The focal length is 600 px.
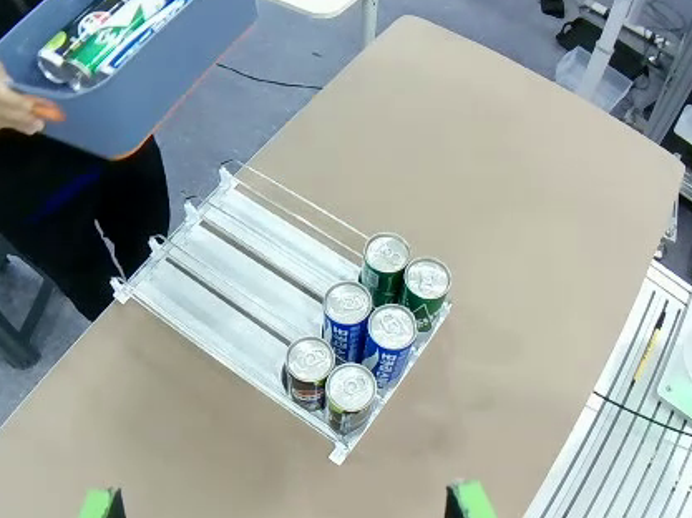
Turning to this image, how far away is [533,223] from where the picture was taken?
33.82 inches

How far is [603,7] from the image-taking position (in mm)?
2567

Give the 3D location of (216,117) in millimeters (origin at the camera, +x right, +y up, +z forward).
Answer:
(-475, 537, 2161)

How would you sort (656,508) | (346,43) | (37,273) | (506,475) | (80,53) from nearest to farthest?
(80,53) → (506,475) → (656,508) → (37,273) → (346,43)

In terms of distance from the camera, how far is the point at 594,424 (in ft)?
2.729

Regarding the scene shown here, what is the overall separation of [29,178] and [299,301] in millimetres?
430

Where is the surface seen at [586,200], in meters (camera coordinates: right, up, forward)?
(0.379, 0.097, 0.888)

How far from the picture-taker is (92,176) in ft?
2.951

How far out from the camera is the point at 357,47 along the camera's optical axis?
238.6 cm

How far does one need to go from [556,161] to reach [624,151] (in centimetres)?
14.5

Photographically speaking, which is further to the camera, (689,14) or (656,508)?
(689,14)

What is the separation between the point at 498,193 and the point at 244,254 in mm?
388

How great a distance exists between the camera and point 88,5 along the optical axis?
2.031ft

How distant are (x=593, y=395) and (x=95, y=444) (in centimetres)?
71.6

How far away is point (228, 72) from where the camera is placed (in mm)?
2269

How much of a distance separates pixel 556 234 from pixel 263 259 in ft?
1.412

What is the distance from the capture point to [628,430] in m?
0.831

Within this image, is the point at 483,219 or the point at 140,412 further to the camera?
the point at 483,219

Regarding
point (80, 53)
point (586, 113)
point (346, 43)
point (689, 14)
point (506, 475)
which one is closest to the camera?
point (80, 53)

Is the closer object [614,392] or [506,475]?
[506,475]

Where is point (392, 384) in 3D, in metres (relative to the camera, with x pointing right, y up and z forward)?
(0.056, -0.147, 0.696)

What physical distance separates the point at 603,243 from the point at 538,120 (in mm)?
245

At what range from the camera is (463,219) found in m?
0.856
